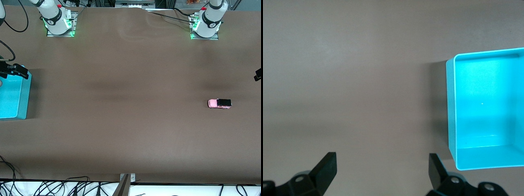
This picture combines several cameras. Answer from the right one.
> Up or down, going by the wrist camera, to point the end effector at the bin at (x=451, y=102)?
up
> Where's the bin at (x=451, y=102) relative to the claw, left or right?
right
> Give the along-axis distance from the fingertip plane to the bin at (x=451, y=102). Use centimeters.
roughly 29.0 centimetres
